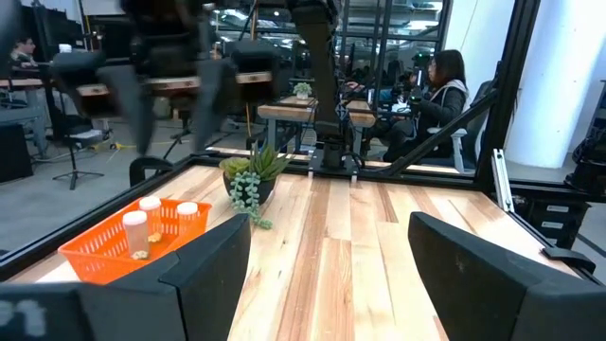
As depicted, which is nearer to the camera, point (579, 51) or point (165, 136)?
point (579, 51)

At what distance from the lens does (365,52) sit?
2970 mm

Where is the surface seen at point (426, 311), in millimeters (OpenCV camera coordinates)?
(139, 157, 348)

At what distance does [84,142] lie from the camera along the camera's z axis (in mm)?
3329

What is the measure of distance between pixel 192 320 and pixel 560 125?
3916 mm

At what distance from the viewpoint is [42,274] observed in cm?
36.5

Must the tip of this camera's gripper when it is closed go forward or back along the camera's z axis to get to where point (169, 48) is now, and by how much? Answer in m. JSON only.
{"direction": "forward", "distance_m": 0.160}

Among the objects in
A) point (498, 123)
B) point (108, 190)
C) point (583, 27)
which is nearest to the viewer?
point (498, 123)

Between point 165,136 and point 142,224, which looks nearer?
point 142,224

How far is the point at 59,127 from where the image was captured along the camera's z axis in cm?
314.3

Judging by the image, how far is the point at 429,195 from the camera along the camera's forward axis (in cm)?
69.9

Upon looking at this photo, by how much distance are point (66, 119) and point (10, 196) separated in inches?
46.63

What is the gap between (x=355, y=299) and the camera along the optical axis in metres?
0.360

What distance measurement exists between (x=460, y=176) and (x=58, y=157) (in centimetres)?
377.3

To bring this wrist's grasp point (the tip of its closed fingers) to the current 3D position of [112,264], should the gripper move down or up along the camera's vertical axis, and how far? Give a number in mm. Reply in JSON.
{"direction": "down", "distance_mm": 78}

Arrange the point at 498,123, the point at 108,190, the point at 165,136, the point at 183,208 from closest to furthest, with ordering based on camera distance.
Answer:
the point at 183,208 → the point at 498,123 → the point at 108,190 → the point at 165,136

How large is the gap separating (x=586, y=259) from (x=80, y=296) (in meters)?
0.624

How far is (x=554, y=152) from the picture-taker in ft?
10.106

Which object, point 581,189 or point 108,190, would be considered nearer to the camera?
point 581,189

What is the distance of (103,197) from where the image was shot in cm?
238.4

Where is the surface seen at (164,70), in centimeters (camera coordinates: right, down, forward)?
(-12.7, -9.3, 27.4)

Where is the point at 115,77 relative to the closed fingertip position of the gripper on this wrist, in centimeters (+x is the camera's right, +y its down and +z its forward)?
(-16.5, -9.8, 13.8)

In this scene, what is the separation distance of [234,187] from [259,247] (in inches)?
5.61

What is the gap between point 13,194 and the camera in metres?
2.316

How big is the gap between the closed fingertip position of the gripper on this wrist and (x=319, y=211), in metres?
0.476

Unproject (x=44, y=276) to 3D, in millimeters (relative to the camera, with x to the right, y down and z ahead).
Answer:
(-311, 122, 362)

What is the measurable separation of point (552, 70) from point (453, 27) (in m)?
1.075
